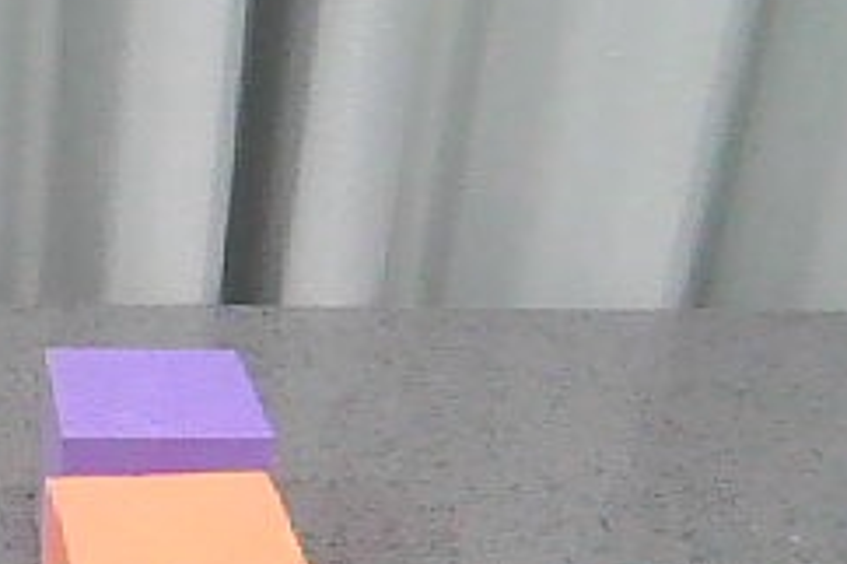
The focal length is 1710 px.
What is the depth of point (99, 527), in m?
0.426
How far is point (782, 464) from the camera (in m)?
0.627
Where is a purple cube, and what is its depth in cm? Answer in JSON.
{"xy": [131, 408], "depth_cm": 49.1}
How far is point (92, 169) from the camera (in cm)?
71.6
